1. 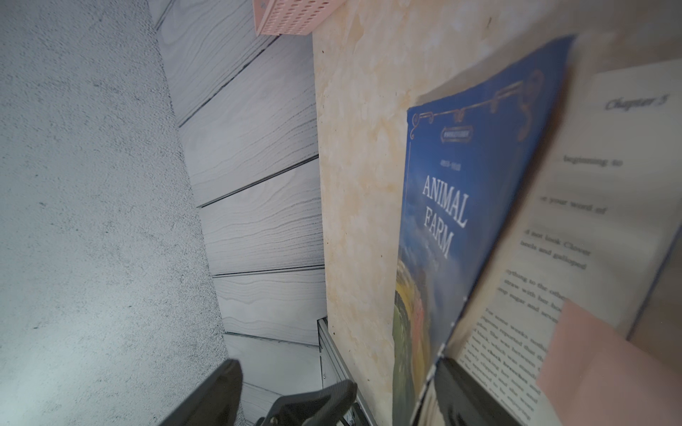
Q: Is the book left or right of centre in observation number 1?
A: right
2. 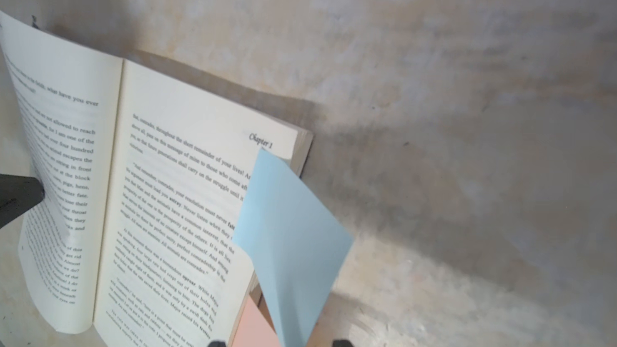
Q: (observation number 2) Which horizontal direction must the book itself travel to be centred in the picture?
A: right
